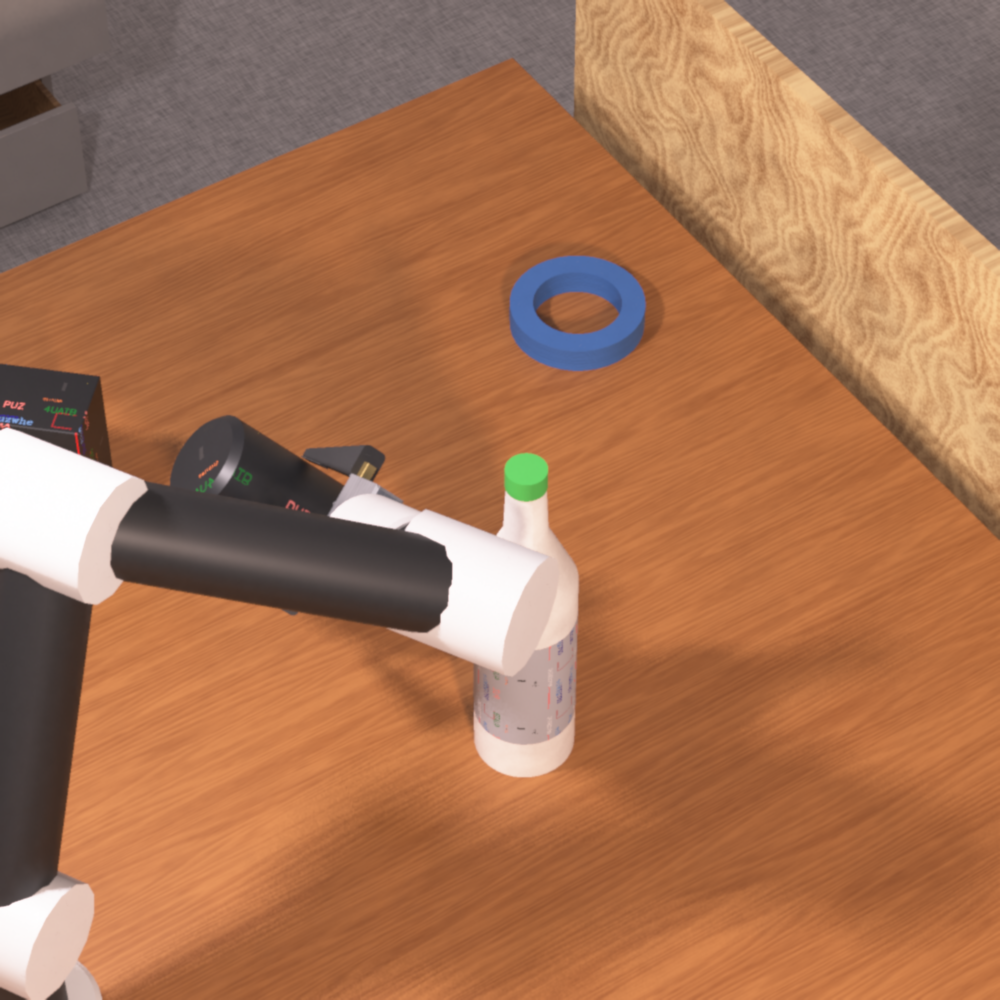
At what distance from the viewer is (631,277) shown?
2.65 metres

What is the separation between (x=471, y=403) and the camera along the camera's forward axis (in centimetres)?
258.6

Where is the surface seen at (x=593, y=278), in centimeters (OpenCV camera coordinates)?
(8.0, -19.1, 265.9)

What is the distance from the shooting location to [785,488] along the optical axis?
252.1 centimetres

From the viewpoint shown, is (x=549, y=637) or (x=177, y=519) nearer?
(x=177, y=519)

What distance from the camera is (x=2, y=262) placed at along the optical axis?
3.97m

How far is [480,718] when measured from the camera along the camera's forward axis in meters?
2.30

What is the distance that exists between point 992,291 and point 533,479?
1.794ft

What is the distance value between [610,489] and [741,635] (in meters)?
0.18

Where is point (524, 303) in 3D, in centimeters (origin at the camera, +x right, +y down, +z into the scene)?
(2.1, -16.7, 263.1)

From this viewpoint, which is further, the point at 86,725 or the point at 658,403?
the point at 658,403

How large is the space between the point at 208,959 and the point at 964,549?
2.295 ft

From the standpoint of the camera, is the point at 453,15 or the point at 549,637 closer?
the point at 549,637

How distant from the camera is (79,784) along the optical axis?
232.1 cm

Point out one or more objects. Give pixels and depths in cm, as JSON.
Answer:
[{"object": "bottle", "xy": [545, 689], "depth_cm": 225.1}]

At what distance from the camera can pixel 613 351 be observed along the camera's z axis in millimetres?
2605

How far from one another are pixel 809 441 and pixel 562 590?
437 mm

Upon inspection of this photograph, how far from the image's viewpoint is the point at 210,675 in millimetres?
2391
